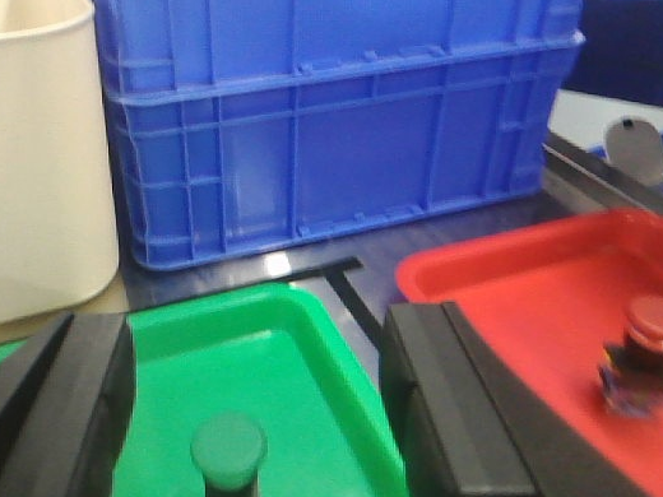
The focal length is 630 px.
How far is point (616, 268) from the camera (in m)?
0.53
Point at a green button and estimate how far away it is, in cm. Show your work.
Position in the image: (228, 460)
Opposite edges: (196, 465), (260, 465)
Apparent size = 260 - 196 = 64 px
Physical size: about 3.0 cm
Distance from the camera = focal length * physical size / apparent size = 630 * 3.0 / 64 = 29.5 cm
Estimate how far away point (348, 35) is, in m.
0.49
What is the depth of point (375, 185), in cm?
57.1
